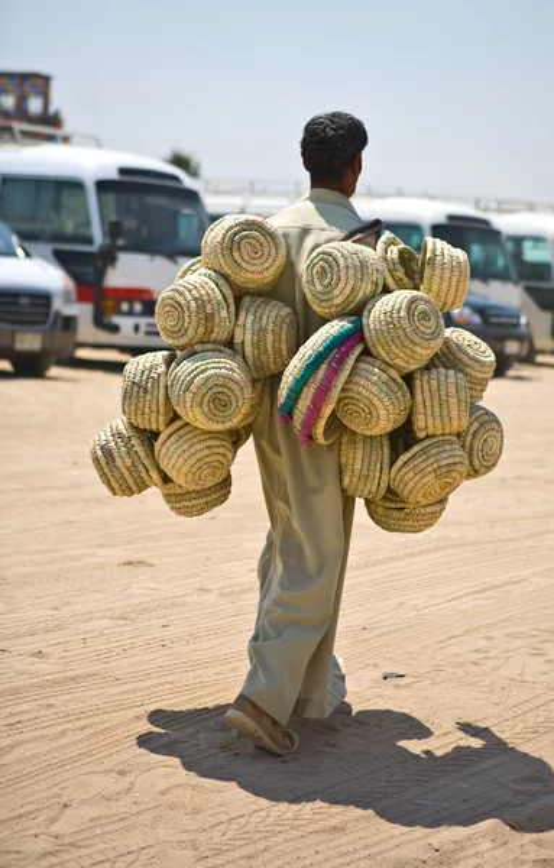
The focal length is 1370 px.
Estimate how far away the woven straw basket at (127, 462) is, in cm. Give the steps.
Opposite edges: (113, 421), (138, 495)
Actual span ≈ 26.6 cm
Apparent span = √((138 − 113)² + (495 − 421)²) = 78 px
Distance = focal length × actual span / apparent span = 1370 × 26.6 / 78 = 467.2 cm
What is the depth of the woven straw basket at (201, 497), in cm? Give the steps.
Opposite edges: (160, 492), (232, 482)
Actual span ≈ 24.9 cm
Apparent span = √((232 − 160)² + (492 − 482)²) = 73 px
Distance = focal length × actual span / apparent span = 1370 × 24.9 / 73 = 467.3 cm
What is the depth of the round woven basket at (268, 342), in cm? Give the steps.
Opposite edges: (262, 296), (262, 379)
Actual span ≈ 27.3 cm
Apparent span = 379 − 296 = 83 px
Distance = focal length × actual span / apparent span = 1370 × 27.3 / 83 = 450.6 cm
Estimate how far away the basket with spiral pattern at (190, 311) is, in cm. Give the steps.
Opposite edges: (155, 311), (235, 311)
Actual span ≈ 26.4 cm
Apparent span = 235 − 155 = 80 px
Distance = focal length × actual span / apparent span = 1370 × 26.4 / 80 = 452.1 cm
